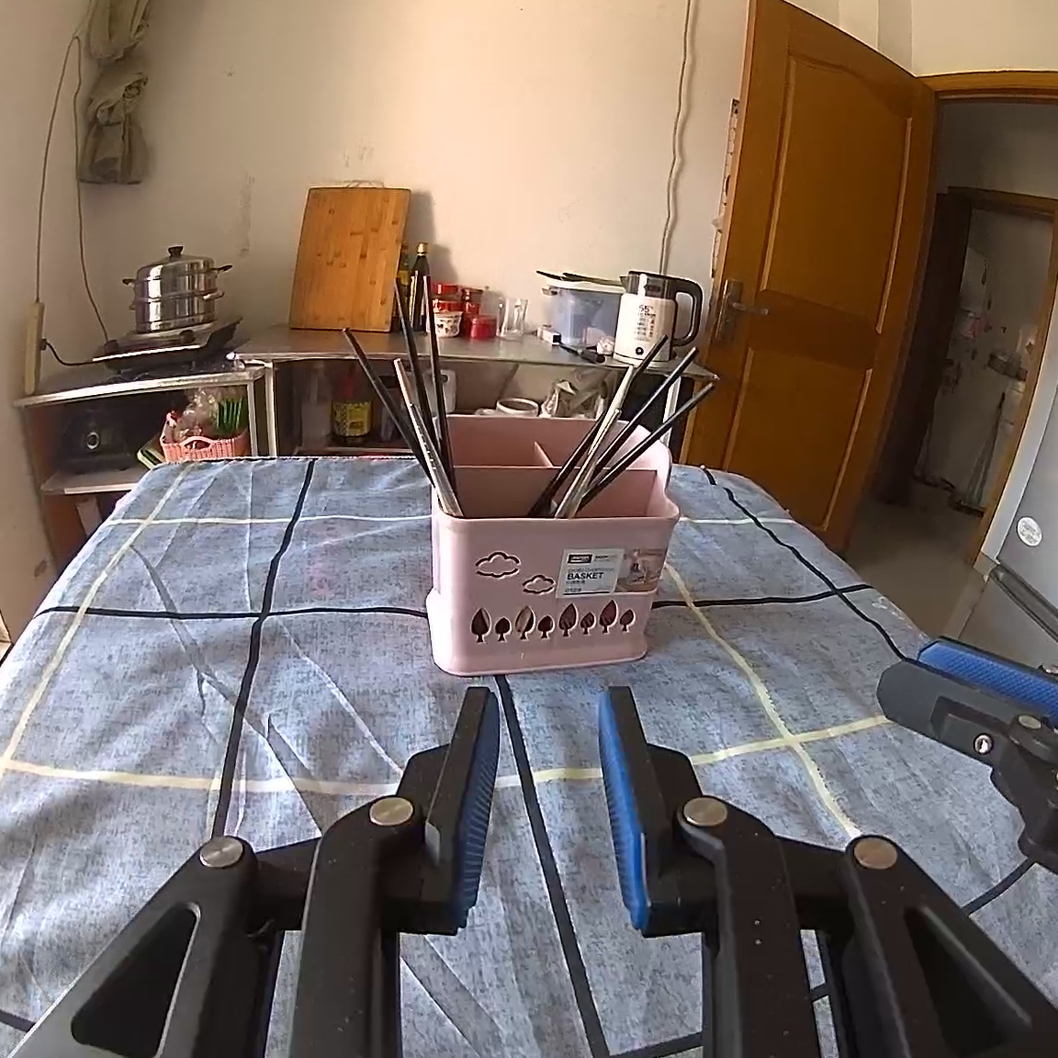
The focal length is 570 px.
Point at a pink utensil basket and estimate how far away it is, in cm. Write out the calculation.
Location: (526, 596)
Edges: (433, 542), (665, 555)
Size in pixels = √((665 − 433)² + (555 − 542)²) = 232 px
Real size ≈ 14.4 cm
Depth = focal length × real size / size in pixels = 570 × 14.4 / 232 = 35.4 cm
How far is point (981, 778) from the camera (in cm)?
29.3
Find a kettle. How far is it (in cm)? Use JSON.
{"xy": [649, 298], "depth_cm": 127.5}
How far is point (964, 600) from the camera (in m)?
2.081
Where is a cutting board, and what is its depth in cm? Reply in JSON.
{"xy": [348, 252], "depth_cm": 138.0}
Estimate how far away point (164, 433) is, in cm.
114.8
